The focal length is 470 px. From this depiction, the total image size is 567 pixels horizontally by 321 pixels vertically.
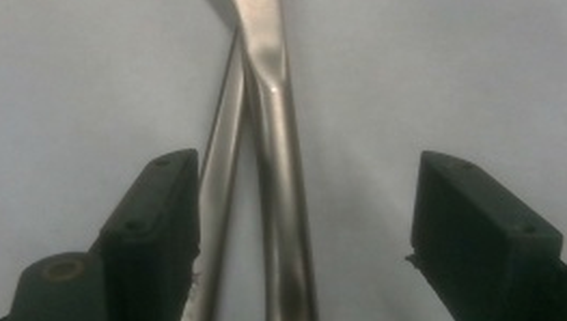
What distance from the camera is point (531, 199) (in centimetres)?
13.5

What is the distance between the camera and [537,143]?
0.441ft

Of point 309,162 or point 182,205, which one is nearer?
point 182,205

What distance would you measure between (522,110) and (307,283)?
7.8cm

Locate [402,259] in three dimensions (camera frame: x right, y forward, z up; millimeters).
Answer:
(33, 134, -28)

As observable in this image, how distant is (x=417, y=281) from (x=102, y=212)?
0.091 meters

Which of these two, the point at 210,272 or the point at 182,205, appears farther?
the point at 210,272

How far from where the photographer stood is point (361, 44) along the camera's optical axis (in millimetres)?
133

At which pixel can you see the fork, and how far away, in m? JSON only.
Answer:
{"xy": [212, 250], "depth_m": 0.130}

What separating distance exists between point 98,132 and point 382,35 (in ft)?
0.278

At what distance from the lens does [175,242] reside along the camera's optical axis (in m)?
0.079

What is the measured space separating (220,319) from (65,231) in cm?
5.0

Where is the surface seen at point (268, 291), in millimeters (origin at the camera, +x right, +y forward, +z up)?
(-4, 132, -37)

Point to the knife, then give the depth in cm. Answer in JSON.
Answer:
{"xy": [283, 218], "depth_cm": 13.1}

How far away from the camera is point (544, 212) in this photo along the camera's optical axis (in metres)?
0.135

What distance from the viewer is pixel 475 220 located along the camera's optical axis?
3.08 inches

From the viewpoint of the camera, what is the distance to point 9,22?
5.06 inches

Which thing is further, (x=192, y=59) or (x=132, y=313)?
(x=192, y=59)

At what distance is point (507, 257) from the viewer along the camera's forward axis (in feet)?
0.230
